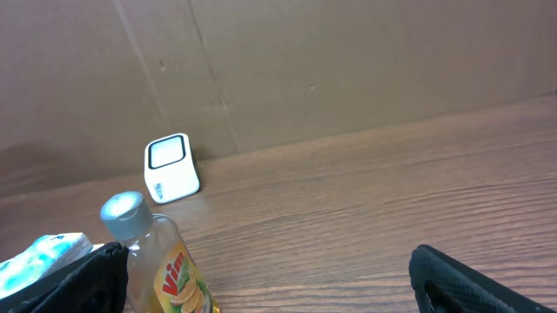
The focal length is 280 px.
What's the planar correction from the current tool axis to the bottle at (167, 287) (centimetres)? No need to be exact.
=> It's 9 cm left and 12 cm down.
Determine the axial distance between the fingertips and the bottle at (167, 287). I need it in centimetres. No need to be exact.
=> Still 9 cm.
